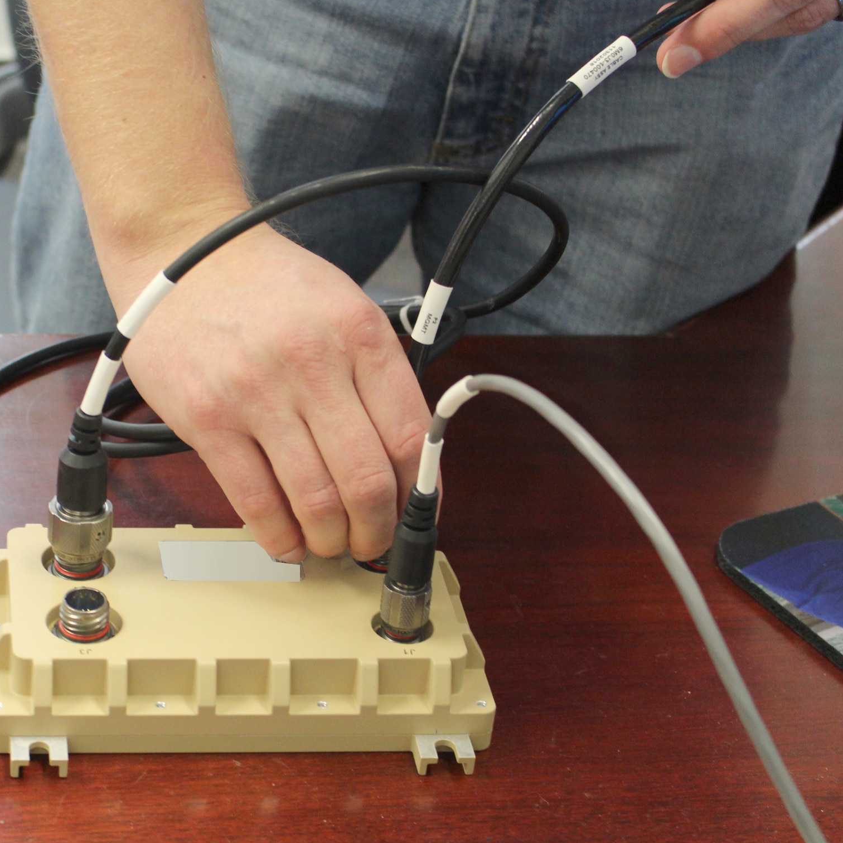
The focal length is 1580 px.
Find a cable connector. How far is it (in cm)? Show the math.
Pixel: (81, 502)
Opposite edges: (76, 575), (85, 412)
Size in pixels = √((85 − 76)² + (575 − 412)²) = 163 px
Actual size ≈ 6.2 cm
Depth = focal length × actual size / size in pixels = 1580 × 6.2 / 163 = 60.1 cm
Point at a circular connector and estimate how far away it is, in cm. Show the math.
Pixel: (78, 539)
Opposite edges: (56, 497), (82, 579)
Size in pixels = √((82 − 56)² + (579 − 497)²) = 86 px
Actual size ≈ 3.3 cm
Depth = focal length × actual size / size in pixels = 1580 × 3.3 / 86 = 60.6 cm
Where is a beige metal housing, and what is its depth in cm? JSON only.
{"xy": [219, 659], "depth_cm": 58.7}
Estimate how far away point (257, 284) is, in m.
0.645
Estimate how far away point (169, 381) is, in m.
0.647
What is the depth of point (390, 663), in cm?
59.7
